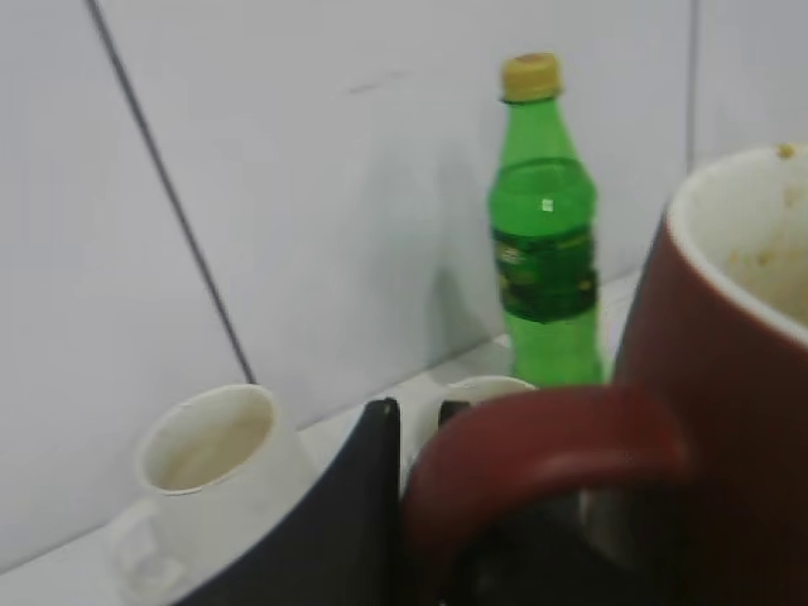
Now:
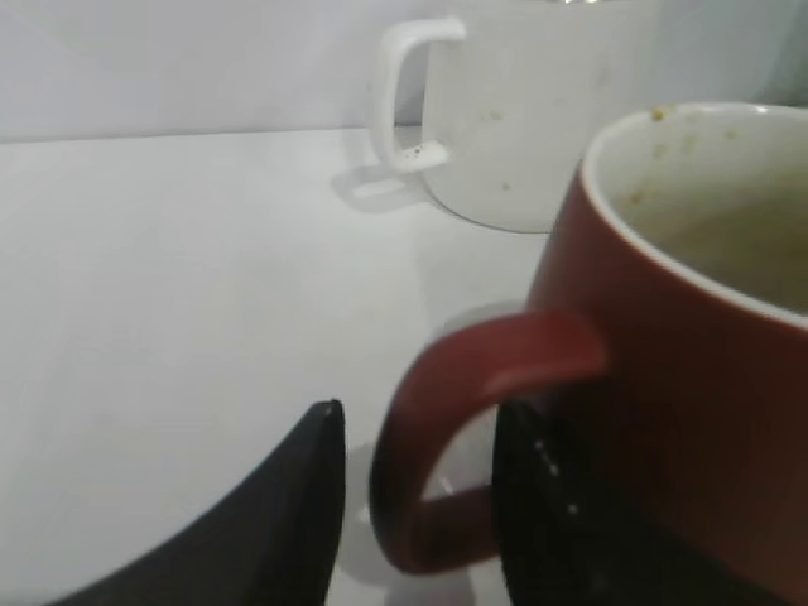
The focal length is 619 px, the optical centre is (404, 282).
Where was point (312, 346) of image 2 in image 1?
out of view
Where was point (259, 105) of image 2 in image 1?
[65, 529]
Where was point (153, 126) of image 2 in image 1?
out of view
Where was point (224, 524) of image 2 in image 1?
on the gripper
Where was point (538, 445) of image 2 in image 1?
on the gripper
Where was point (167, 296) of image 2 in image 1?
out of view
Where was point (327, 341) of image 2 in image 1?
out of view
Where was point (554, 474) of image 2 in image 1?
on the gripper
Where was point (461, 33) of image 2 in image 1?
[163, 510]
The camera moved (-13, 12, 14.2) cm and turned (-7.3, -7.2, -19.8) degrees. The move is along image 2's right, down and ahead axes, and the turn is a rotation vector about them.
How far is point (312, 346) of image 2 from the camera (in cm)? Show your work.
Match in image 1: out of view, so can't triangulate
Depth ≈ 18.9 cm
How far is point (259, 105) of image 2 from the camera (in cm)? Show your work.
Match in image 1: (65, 529)
Lens distortion: small
Corrected for the turn = (65, 529) rotated by (7.3, 7.2, 19.8) degrees = (123, 328)
Parallax in y = 328 - 105 = 223 px
Pixels from centre = 328 - 282 = 46 px
Depth = (focal length × move down - pixels from centre × move ahead) / parallax = (619 × 12 - 46 × 14.2) / 223 = (7428 - 653.2) / 223 = 6774.8 / 223 = 30.4 cm
